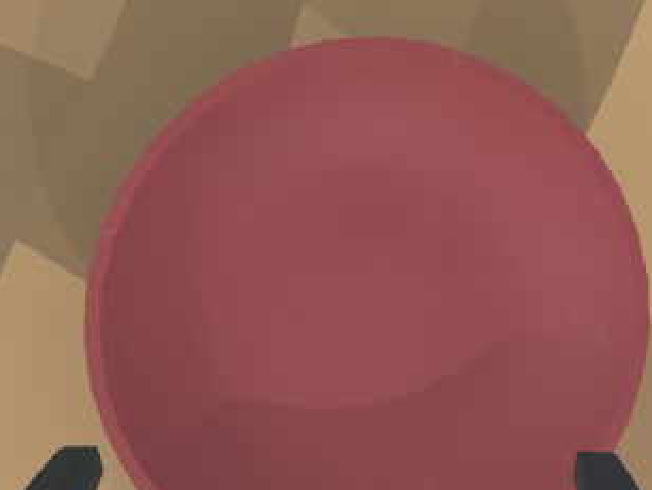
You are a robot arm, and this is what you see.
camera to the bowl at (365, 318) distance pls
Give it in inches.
Depth: 7.7 in.
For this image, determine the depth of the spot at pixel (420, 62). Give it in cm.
I'd say 17.5 cm.
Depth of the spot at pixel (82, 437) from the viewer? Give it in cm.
Looks like 19.5 cm.
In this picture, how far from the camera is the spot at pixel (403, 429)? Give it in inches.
It's roughly 7.8 in from the lens.
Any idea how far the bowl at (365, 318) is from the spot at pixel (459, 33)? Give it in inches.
Around 2.6 in, point to point.
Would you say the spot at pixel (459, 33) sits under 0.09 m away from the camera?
No.
